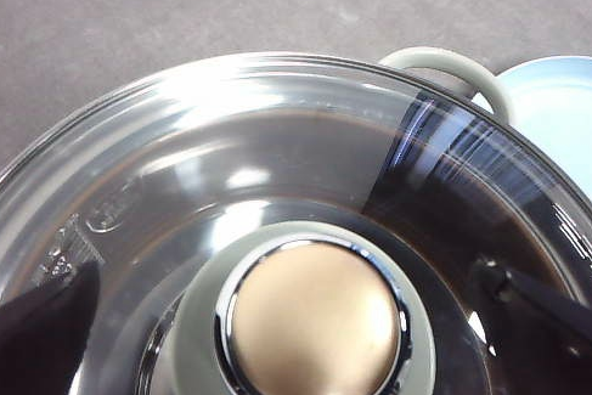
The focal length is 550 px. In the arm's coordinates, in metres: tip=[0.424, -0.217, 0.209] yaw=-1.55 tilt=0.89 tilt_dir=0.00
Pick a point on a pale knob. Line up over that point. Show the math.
Pale knob: pixel (315, 316)
Spot straight below the gripper: (287, 278)
Offset right in the image ≈ 0.006 m
Offset up in the image ≈ -0.009 m
Image right, in the arm's axes = (cos(yaw), sin(yaw)) = (cos(-1.55), sin(-1.55)) = (0.021, -1.000)
Image up, in the arm's axes = (-sin(yaw), cos(yaw)) = (1.000, 0.021)
Move = offset right × image right + offset up × image up = 0.006 × (0.021, -1.000) + (-0.009) × (1.000, 0.021) = (-0.009, -0.006) m
New position = tip + move = (0.424, -0.217) + (-0.009, -0.006) = (0.415, -0.223) m
Length of the move = √((-0.009)² + (-0.006)²) = 0.011 m
Lined up to begin with (within 0.02 m)? 0.011 < 0.02, so yes
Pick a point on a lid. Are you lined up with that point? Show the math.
Lid: pixel (212, 151)
Spot straight below the gripper: (287, 278)
Offset right in the image ≈ -0.030 m
Offset up in the image ≈ 0.080 m
Image right, in the arm's axes = (cos(yaw), sin(yaw)) = (cos(-1.55), sin(-1.55)) = (0.021, -1.000)
Image up, in the arm's axes = (-sin(yaw), cos(yaw)) = (1.000, 0.021)
Move = offset right × image right + offset up × image up = -0.030 × (0.021, -1.000) + 0.080 × (1.000, 0.021) = (0.079, 0.032) m
New position = tip + move = (0.424, -0.217) + (0.079, 0.032) = (0.503, -0.185) m
Length of the move = √(0.079² + 0.032²) = 0.085 m
Lined up (within 0.02 m)? 0.085 ≥ 0.02, so no
